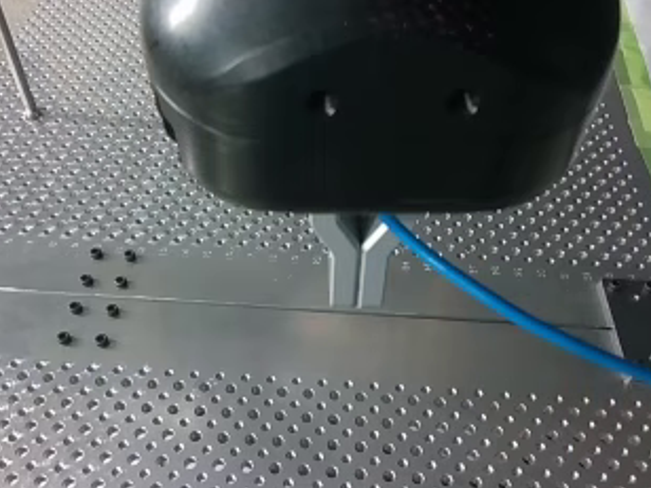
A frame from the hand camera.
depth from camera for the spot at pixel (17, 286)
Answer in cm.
54.4

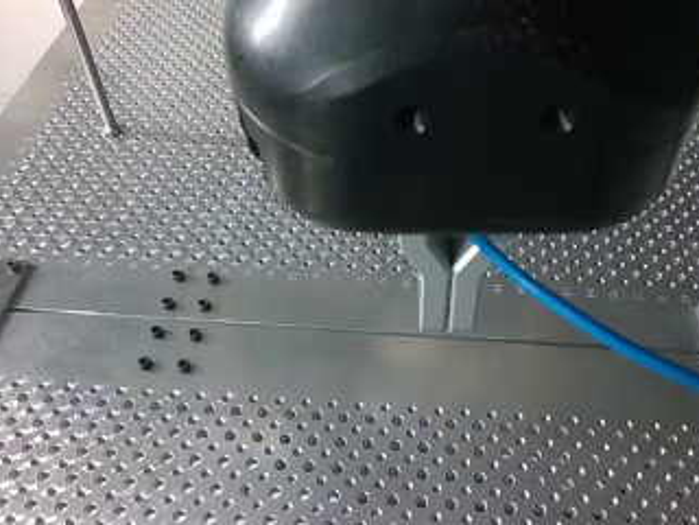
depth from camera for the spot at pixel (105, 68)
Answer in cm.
81.2

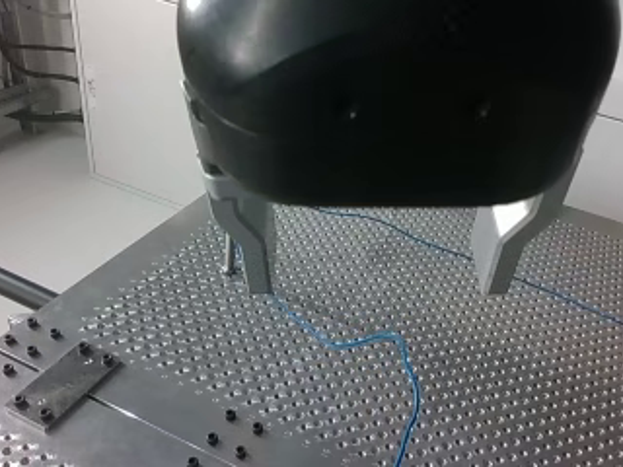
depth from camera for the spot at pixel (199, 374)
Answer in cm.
60.4

